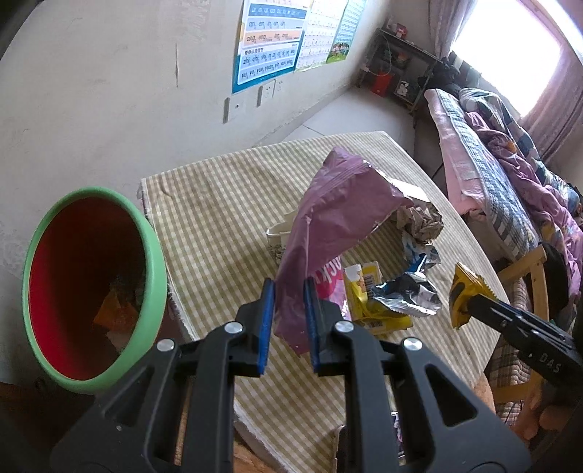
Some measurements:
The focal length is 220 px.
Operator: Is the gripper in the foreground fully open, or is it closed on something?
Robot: Closed on a purple wrapper
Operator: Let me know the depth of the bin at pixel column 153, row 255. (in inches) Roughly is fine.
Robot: Depth: 8 inches.
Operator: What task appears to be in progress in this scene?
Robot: Clearing wrappers into a bin
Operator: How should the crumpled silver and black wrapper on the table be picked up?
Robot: It should be pinched gently by a raised fold, as thin wrappers can slip or tear.
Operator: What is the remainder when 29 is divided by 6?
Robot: Five
